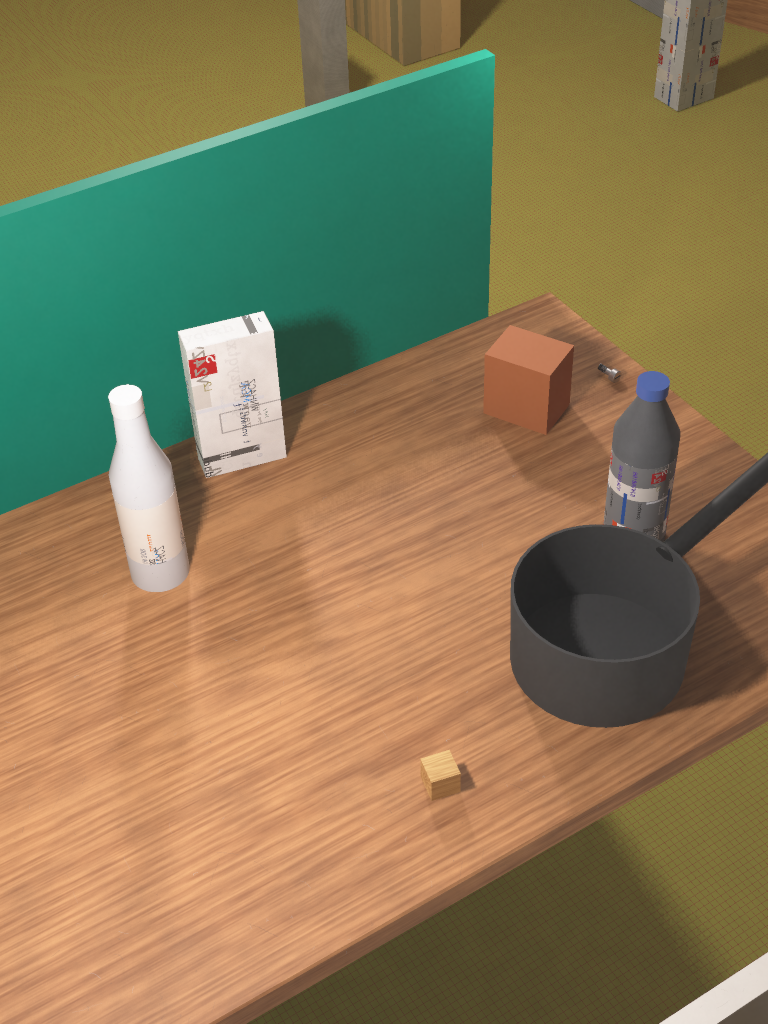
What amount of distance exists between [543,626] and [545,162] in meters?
2.39

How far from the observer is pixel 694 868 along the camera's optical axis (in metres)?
2.11

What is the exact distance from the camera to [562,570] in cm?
138.7

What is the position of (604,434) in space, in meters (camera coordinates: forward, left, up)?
(1.594, -0.245, 0.086)

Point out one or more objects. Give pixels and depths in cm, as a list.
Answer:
- bottle (145, 498): 135.2 cm
- block (528, 379): 155.7 cm

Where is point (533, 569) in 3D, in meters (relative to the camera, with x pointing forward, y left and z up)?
(1.358, -0.142, -0.054)

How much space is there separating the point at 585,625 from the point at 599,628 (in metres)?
0.01

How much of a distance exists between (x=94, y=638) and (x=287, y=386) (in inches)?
21.94

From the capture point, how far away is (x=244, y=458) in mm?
1560

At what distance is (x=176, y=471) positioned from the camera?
157.1 cm

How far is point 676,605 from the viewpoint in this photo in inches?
53.28

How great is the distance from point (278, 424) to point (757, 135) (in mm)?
2483

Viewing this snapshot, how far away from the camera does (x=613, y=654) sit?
1360 mm

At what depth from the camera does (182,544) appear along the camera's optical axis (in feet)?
4.68

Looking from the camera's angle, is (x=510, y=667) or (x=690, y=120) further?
(x=690, y=120)

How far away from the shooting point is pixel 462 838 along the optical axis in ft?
4.01

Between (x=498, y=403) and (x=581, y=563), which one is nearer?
(x=581, y=563)

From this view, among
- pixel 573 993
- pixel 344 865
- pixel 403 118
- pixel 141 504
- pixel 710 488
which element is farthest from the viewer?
pixel 573 993
